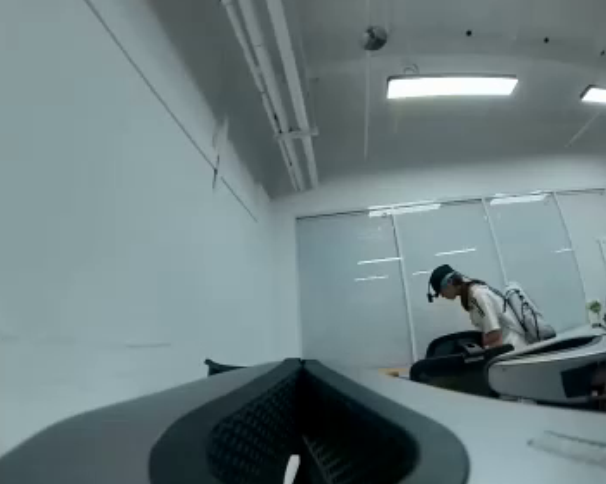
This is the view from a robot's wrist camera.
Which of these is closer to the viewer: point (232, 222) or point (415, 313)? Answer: point (232, 222)
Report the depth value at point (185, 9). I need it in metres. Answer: 1.23 m
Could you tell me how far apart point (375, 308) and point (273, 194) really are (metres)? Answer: 1.62 m
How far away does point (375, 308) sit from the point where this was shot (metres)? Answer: 2.37 m
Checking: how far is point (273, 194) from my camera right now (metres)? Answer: 2.87 m
